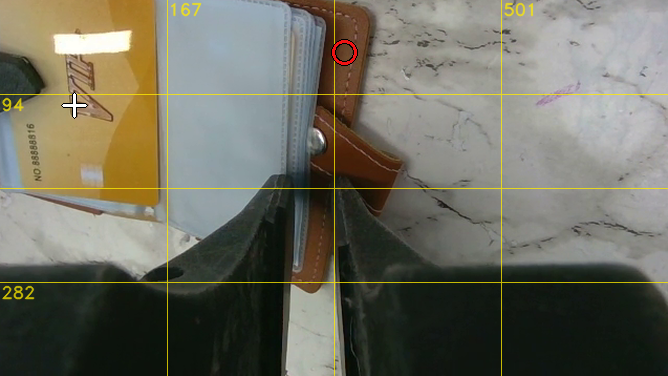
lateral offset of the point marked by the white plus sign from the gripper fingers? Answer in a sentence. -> For the fingers to line up with the point marked by the white plus sign, the hand should shift 86 millimetres to the left.
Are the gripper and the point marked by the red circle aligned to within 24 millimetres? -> No
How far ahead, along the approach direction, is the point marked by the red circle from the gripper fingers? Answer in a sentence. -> For the fingertips to be even with the point marked by the red circle, the arm must advance 23 millimetres.
